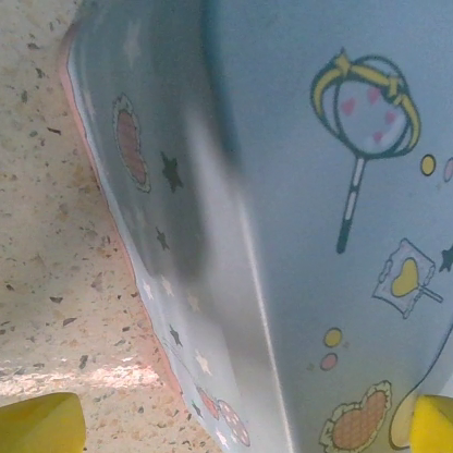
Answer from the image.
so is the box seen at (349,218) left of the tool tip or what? No.
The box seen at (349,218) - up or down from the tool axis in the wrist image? up
